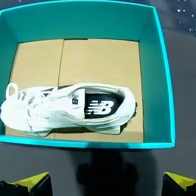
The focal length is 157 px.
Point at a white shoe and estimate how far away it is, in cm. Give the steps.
Pixel: (68, 108)
Edges: (68, 85), (68, 128)
Size in the image = 128 - 85 = 43 px
Physical size ≈ 7.5 cm
Depth = focal length × physical size / size in the image = 157 × 7.5 / 43 = 27.4 cm
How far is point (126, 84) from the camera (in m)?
0.381
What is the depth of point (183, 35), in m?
0.442
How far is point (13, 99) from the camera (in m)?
0.288
